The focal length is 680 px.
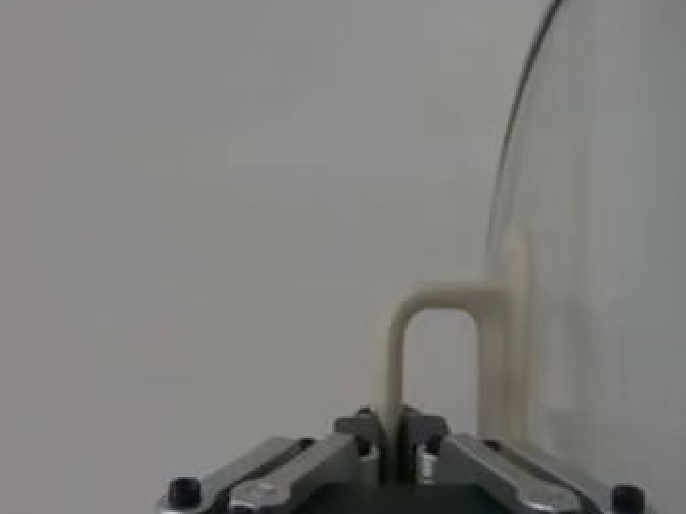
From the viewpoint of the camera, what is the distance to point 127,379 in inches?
21.40

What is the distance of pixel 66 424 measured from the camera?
552mm

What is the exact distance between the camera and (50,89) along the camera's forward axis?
548 millimetres

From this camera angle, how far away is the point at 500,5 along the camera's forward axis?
0.492 metres

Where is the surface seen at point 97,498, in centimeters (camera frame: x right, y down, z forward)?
(-20.0, 19.7, 55.1)

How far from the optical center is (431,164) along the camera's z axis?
505 mm

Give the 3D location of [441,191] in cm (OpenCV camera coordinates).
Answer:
(7.4, -4.9, 50.5)

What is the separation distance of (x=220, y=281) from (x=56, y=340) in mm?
146

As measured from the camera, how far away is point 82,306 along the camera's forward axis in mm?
547

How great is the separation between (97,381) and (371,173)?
27.6cm

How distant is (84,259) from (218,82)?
17.6cm

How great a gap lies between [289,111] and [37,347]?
0.916 ft

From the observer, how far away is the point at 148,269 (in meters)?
0.538

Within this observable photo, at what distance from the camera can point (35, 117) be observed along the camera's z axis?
55.0 centimetres

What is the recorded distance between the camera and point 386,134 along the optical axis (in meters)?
0.509

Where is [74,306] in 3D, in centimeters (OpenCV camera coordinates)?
(-21.6, 4.0, 54.7)

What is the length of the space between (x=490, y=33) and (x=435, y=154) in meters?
0.096

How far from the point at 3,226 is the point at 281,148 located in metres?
0.240
